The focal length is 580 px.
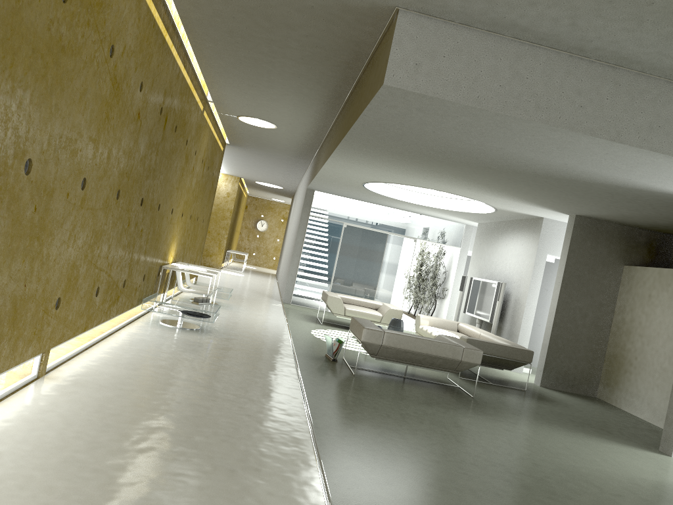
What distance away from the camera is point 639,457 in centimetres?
573

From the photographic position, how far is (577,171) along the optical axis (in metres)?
6.08

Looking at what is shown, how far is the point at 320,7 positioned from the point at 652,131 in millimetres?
2929

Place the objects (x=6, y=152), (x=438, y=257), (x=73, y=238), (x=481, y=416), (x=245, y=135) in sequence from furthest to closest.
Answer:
(x=438, y=257), (x=245, y=135), (x=481, y=416), (x=73, y=238), (x=6, y=152)

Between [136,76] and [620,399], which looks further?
[620,399]

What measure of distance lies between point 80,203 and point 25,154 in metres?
1.11

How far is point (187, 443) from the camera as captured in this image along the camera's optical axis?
3586 mm

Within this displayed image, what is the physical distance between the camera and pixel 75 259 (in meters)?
4.48

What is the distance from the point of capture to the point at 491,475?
13.8 feet

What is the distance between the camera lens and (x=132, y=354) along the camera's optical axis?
555 centimetres

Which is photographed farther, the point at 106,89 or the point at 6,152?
the point at 106,89

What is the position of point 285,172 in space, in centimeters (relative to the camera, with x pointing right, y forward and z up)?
(-143, 1636, 224)

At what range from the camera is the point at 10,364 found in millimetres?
3652

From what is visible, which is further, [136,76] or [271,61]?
[271,61]

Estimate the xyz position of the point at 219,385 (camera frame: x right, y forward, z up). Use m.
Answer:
(-1.02, 5.08, -1.16)

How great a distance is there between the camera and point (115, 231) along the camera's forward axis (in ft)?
17.9

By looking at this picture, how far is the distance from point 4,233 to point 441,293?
11954 mm

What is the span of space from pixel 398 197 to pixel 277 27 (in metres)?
6.68

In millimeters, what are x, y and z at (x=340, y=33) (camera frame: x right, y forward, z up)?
(33, 5303, 1988)

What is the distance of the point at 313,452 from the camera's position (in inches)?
153

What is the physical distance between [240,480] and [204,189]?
28.8 ft

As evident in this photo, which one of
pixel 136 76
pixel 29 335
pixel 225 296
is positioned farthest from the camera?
pixel 225 296

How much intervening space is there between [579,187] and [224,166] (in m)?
13.1
